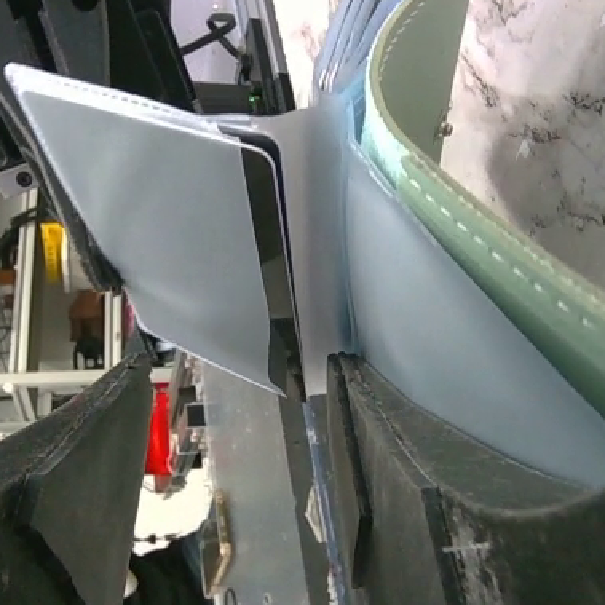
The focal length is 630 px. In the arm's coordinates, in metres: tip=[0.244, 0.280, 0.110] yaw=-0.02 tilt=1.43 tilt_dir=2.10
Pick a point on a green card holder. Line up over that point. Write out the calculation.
Green card holder: pixel (502, 265)
Spot straight below the gripper: (587, 360)
Gap right in the image ≈ 0.052 m (measured parallel to the ground, though from here the point appears left of the landing spot)
Gap up in the image ≈ 0.016 m
Image right, in the arm's axes = (cos(yaw), sin(yaw)) = (cos(-0.02), sin(-0.02)) = (1.000, -0.020)
Image up, in the arm's axes = (-sin(yaw), cos(yaw)) = (0.020, 1.000)
Move = gap right × image right + gap up × image up = 0.052 × (1.000, -0.020) + 0.016 × (0.020, 1.000) = (0.052, 0.015) m
New position = tip + move = (0.244, 0.280) + (0.052, 0.015) = (0.296, 0.295) m
Distance to move = √(0.052² + 0.015²) = 0.054 m
Lined up before moving (within 0.02 m)? 0.054 ≥ 0.02, so no
